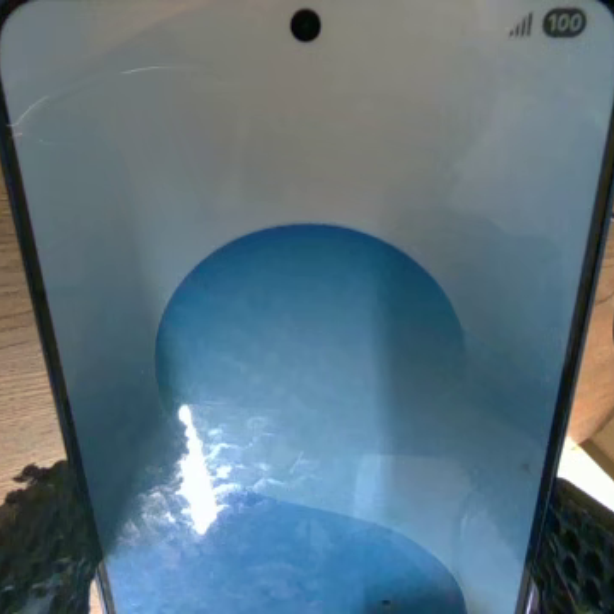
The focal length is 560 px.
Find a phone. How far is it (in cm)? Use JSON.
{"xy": [312, 171], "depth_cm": 7.3}
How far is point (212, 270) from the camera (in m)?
0.08
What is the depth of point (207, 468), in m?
0.09
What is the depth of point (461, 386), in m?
0.09
